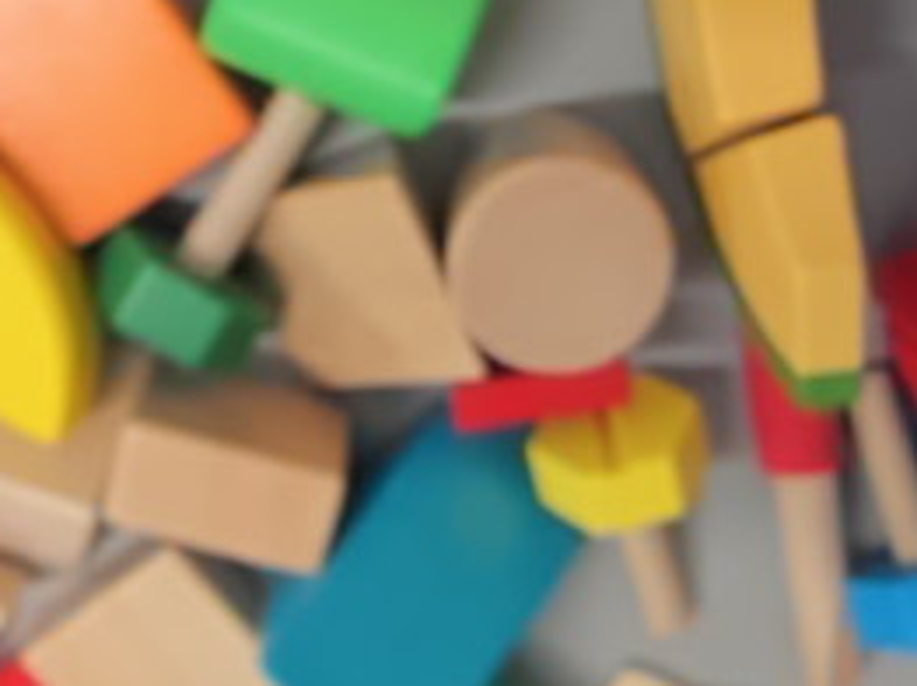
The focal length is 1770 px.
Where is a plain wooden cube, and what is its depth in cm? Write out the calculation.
Position in the image: (229, 463)
Edge pixels: (119, 437), (343, 493)
Apparent size = sqrt((343 - 119)^2 + (493 - 437)^2) = 231 px
True size: about 4.5 cm
Distance = focal length * true size / apparent size = 1770 * 4.5 / 231 = 34.5 cm
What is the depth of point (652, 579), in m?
0.384
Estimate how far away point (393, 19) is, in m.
0.315
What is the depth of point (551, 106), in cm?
35.8
